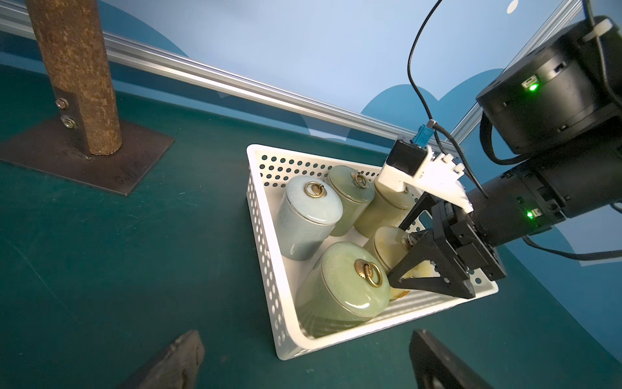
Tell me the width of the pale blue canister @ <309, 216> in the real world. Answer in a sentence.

To fit around the pale blue canister @ <309, 216>, the fingers should spread 7.0 centimeters.

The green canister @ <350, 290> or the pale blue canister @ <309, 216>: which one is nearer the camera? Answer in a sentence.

Comparing how far the green canister @ <350, 290> and the pale blue canister @ <309, 216> are from the camera, the nearer is the green canister.

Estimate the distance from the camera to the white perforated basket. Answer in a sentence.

The distance from the camera to the white perforated basket comes out to 21.1 centimeters.

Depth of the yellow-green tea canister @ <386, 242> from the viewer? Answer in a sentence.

Relative to the camera, the yellow-green tea canister @ <386, 242> sits at a depth of 25.7 centimeters.

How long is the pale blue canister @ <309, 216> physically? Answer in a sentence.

The longest side of the pale blue canister @ <309, 216> is approximately 10.7 centimeters.

